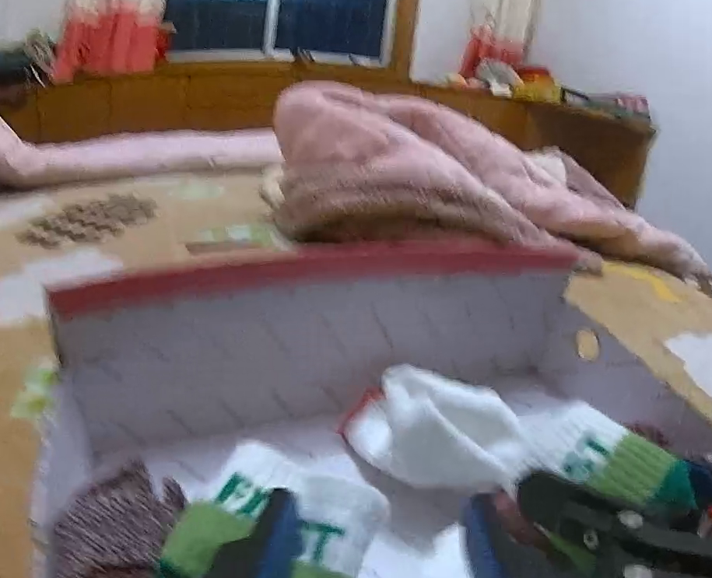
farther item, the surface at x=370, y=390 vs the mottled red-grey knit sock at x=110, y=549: surface at x=370, y=390
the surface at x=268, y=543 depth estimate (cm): 8.8
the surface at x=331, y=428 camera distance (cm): 23.4
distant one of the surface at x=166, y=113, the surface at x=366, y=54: surface at x=366, y=54
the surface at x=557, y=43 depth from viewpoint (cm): 234.9
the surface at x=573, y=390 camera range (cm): 26.7
